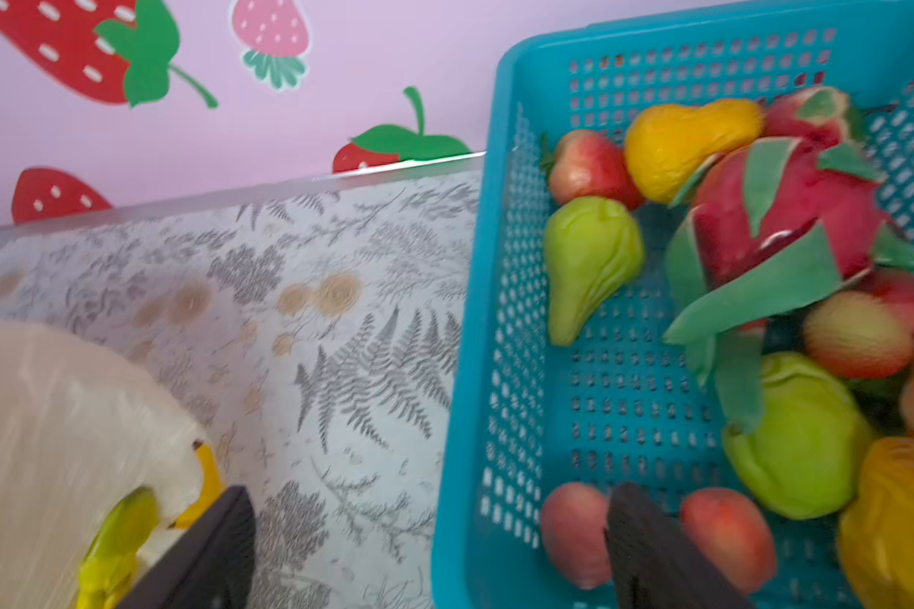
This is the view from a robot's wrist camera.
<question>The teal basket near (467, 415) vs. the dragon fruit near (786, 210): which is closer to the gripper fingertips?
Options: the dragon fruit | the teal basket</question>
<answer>the teal basket</answer>
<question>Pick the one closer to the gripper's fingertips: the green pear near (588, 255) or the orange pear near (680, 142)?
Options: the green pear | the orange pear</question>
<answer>the green pear</answer>
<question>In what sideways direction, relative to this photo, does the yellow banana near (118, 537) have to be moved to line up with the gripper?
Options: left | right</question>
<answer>right</answer>
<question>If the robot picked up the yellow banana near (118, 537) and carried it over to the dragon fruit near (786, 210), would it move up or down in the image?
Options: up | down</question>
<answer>up</answer>
